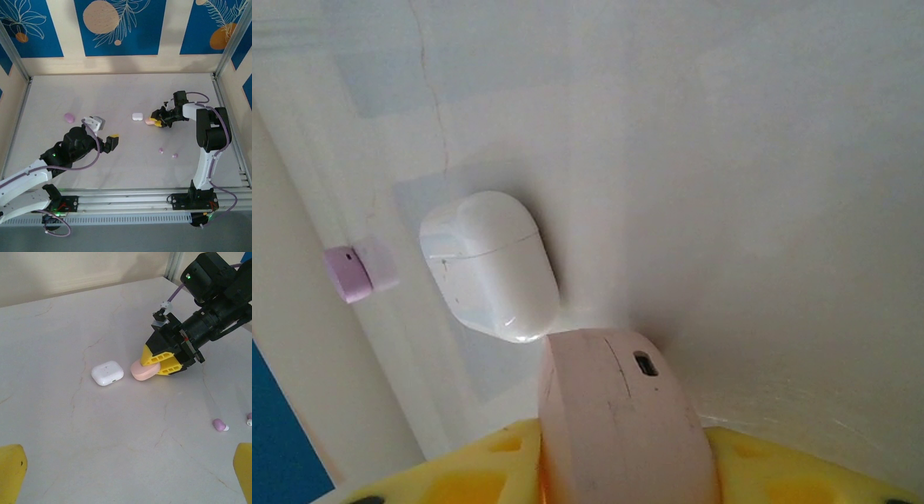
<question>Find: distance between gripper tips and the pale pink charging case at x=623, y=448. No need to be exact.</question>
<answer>23 mm</answer>
